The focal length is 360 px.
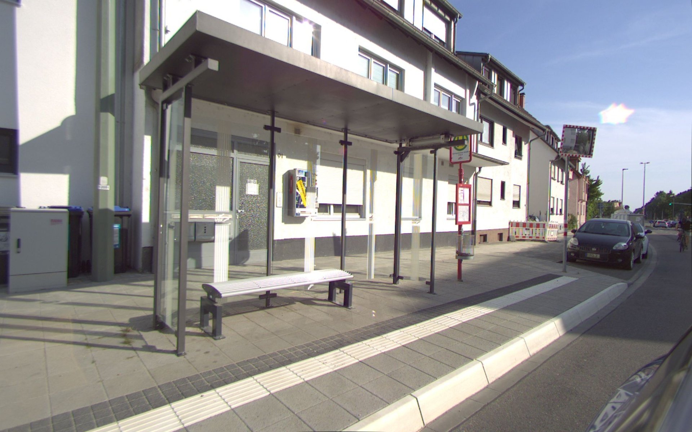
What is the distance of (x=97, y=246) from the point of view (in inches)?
207

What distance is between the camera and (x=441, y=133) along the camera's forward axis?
5447 millimetres

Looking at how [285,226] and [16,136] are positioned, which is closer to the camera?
[16,136]

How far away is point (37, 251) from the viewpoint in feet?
15.7

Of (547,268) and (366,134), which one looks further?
(547,268)

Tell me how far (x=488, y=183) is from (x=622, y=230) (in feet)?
21.7

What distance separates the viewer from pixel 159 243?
19.6 feet

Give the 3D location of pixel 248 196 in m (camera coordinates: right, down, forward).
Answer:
(-1.94, -0.30, 7.46)

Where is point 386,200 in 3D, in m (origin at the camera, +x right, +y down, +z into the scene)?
(1.35, -0.32, 10.69)

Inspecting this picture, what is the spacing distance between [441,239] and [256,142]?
26.8 ft

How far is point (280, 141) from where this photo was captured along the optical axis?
7815 mm

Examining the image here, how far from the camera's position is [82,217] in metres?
5.71

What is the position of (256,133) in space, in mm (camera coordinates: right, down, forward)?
(-1765, -1563, 7421)

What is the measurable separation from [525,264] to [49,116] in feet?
34.8

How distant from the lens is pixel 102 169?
5245mm

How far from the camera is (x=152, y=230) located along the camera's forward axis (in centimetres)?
602

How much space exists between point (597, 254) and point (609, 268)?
58 centimetres

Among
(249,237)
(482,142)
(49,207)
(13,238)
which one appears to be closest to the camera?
(13,238)

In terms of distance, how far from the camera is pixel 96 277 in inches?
208

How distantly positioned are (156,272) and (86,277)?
0.95 meters

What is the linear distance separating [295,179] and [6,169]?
4.83 m

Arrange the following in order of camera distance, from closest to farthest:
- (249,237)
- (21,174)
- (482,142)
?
(21,174) → (249,237) → (482,142)

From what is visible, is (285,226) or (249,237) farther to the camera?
(285,226)
